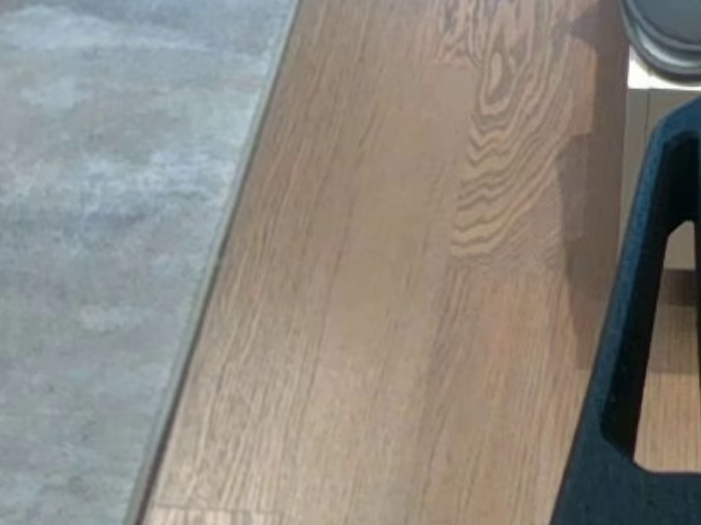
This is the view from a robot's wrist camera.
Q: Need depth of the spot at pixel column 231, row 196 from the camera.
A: Depth: 1.419 m.
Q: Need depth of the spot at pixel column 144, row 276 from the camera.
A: Depth: 1.375 m.
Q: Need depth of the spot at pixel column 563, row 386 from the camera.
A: Depth: 1.198 m.
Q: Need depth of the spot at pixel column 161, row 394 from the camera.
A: Depth: 1.290 m.
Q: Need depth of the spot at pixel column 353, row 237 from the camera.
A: Depth: 1.359 m.
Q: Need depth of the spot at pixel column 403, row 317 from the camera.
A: Depth: 1.288 m.
